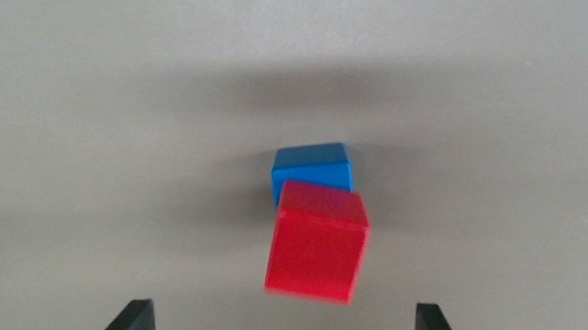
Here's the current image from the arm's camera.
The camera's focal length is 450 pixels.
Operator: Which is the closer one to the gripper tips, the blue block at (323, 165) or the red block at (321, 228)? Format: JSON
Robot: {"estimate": "red block"}
